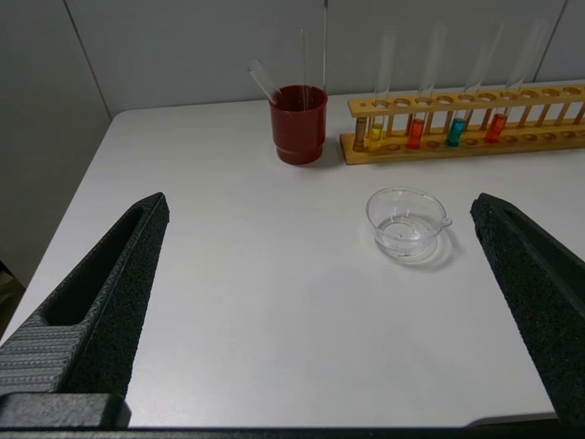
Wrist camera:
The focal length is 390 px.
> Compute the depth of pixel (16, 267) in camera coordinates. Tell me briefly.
About 1041 millimeters from the camera.
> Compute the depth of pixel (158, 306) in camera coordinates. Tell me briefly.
About 411 millimeters from the camera.
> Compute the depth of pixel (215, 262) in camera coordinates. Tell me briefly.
About 450 millimeters from the camera.
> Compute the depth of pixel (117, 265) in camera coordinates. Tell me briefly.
About 89 millimeters from the camera.
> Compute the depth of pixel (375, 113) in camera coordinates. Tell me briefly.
About 512 millimeters from the camera.
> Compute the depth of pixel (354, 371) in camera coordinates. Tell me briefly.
About 352 millimeters from the camera.
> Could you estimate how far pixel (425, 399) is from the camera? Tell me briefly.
It's roughly 332 millimeters from the lens.
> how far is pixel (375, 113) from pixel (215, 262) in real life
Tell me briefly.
278 millimeters
